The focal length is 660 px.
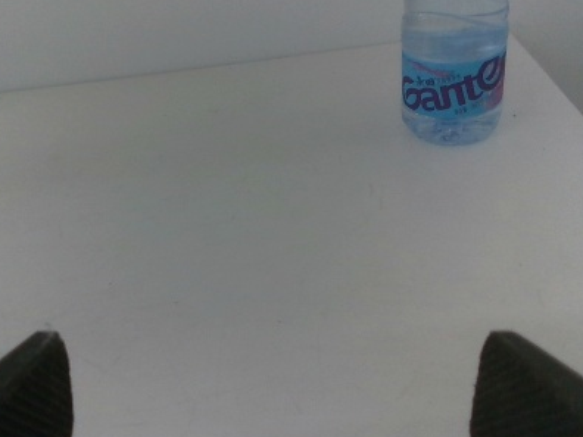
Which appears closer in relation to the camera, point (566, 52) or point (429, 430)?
point (429, 430)

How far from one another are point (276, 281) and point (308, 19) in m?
0.32

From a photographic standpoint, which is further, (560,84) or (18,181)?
(560,84)

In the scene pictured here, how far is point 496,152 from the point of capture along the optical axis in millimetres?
450

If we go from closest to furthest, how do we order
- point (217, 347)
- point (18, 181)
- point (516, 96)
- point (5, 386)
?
point (5, 386)
point (217, 347)
point (18, 181)
point (516, 96)

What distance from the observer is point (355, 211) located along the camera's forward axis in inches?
16.10

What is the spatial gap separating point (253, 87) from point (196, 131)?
8.4 cm

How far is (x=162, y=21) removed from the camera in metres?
0.59

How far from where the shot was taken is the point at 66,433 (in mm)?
113

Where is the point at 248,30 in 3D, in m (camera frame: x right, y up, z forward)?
(-0.039, 0.172, 0.602)

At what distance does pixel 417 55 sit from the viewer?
0.43 metres

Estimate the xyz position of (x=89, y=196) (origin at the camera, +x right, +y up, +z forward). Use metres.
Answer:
(-0.139, 0.015, 0.446)

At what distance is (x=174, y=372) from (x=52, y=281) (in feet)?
0.36

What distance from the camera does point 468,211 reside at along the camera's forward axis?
0.40m

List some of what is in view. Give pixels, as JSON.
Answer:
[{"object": "water bottle", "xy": [454, 41]}]

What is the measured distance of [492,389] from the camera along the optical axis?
0.374ft

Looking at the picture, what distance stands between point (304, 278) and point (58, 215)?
0.586 ft

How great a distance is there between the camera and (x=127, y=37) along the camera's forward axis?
0.59 metres
